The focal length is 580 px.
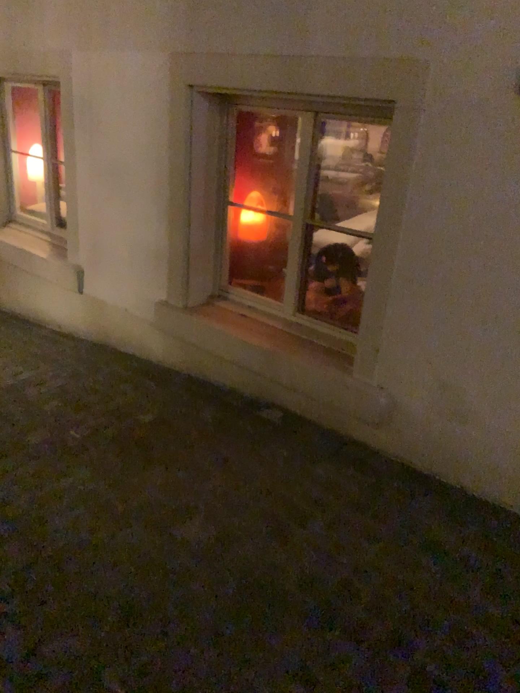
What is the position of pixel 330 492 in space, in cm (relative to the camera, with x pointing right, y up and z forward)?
(26, -56, 210)

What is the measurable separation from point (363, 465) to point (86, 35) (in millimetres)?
2469

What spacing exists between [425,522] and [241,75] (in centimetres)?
184

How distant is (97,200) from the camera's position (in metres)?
3.21

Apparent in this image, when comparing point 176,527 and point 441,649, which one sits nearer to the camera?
point 441,649

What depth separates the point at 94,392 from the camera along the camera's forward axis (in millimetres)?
2832

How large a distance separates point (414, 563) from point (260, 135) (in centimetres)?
192

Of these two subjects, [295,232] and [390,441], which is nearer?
[390,441]

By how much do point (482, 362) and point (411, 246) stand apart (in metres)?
0.47

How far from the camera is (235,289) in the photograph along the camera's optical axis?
10.1 feet

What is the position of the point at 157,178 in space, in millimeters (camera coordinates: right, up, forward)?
(-503, 792, 2855)

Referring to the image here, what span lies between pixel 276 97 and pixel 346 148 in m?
0.35

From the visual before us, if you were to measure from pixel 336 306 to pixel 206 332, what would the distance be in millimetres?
641

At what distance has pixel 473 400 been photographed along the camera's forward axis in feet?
6.68

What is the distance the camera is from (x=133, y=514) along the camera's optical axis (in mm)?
1972

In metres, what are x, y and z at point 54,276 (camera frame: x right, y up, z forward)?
(-1.32, 0.40, 3.72)

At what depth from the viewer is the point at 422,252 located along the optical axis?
2035 mm

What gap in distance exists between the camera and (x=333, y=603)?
1639 millimetres

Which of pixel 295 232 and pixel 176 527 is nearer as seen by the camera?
pixel 176 527

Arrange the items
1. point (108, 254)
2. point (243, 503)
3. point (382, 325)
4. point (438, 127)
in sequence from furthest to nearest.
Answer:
point (108, 254), point (382, 325), point (243, 503), point (438, 127)

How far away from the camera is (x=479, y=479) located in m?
2.08

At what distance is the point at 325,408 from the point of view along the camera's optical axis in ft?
8.09

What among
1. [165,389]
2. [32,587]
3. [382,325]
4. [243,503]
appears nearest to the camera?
[32,587]
